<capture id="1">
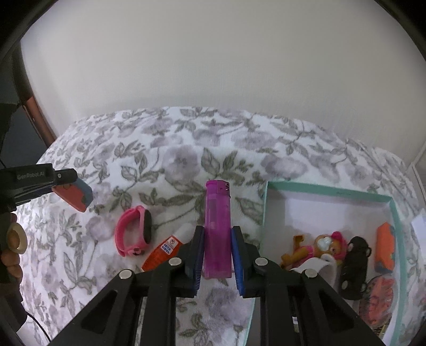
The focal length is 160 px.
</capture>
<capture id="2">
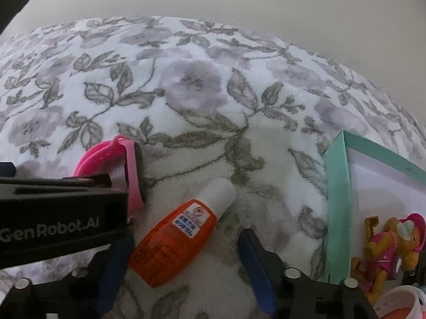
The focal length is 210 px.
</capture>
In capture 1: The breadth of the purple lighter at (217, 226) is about 2cm.
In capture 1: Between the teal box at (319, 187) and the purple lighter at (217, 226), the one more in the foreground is the purple lighter.
